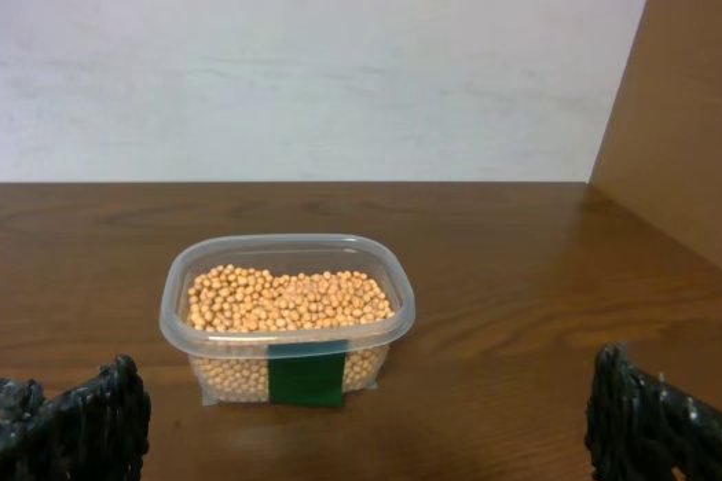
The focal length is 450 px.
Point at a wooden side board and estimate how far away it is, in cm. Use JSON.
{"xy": [700, 158], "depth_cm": 54.5}
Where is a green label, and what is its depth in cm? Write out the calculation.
Pixel: (303, 377)
Edges: (268, 373), (343, 373)
Apparent size = 343 - 268 = 75 px
Actual size ~ 4.5 cm
Depth = focal length * actual size / apparent size = 450 * 4.5 / 75 = 27.0 cm
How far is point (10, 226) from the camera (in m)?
0.464
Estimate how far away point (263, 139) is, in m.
0.583
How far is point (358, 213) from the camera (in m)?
0.548
